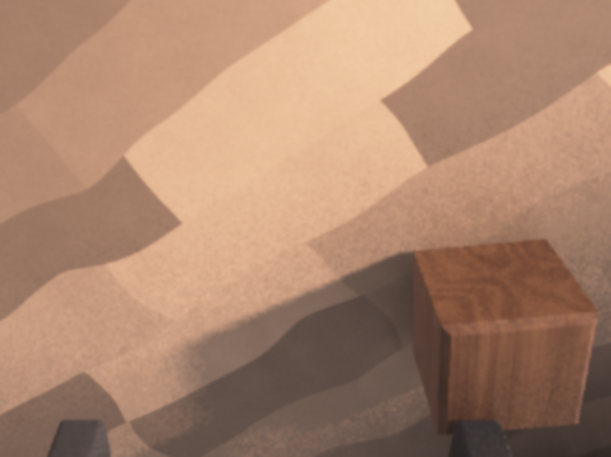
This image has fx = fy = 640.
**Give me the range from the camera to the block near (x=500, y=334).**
11 cm.

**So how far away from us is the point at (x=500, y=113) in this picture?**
11 cm.

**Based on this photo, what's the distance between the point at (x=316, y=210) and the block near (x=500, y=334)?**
4 cm.

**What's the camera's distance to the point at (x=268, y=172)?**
12 cm.

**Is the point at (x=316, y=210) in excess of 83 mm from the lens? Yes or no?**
Yes.

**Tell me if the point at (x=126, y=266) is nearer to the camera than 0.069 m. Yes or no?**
No.

